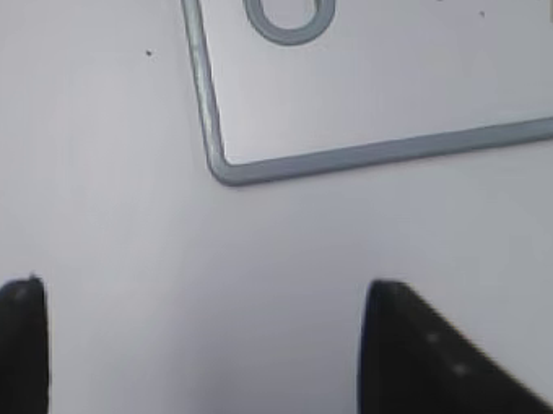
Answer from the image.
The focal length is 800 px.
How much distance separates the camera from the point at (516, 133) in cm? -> Roughly 35.3 cm
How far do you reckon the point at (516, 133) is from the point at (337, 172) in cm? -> Roughly 7.7 cm
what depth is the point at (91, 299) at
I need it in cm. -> Roughly 34.2 cm
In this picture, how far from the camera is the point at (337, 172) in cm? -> Roughly 35.3 cm
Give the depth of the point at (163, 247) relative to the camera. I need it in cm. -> Roughly 34.5 cm
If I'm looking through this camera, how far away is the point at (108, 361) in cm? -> Roughly 33.9 cm
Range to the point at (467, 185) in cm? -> Roughly 35.5 cm
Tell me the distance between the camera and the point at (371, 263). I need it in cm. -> Roughly 34.9 cm
